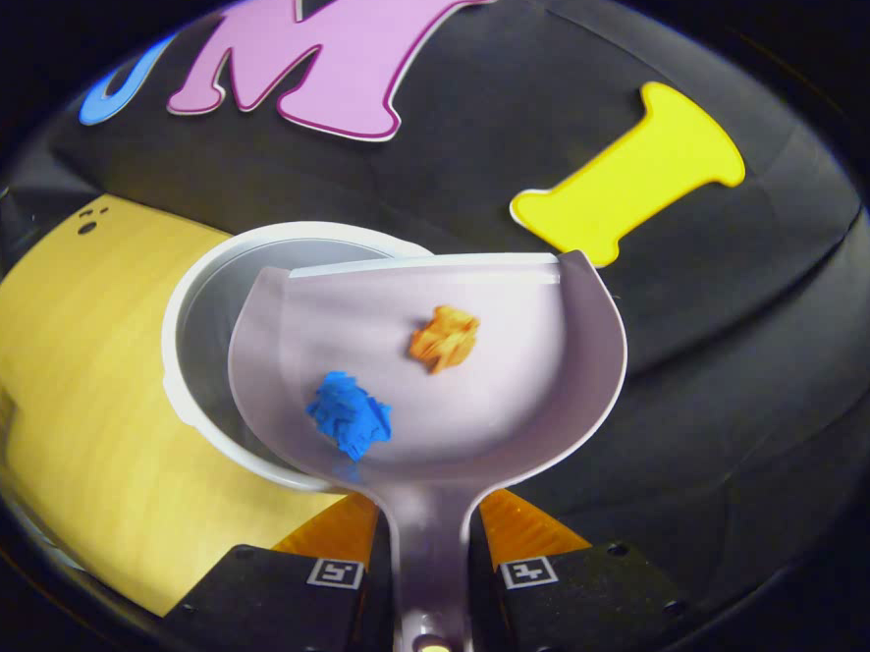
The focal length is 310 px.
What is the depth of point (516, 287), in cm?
18.4
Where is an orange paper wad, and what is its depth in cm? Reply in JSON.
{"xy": [444, 339], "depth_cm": 17.4}
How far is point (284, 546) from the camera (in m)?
0.076
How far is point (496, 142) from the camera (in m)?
0.238
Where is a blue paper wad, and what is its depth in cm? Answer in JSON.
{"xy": [350, 415], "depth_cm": 15.7}
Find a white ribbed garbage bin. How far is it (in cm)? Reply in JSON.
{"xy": [195, 329], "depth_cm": 17.9}
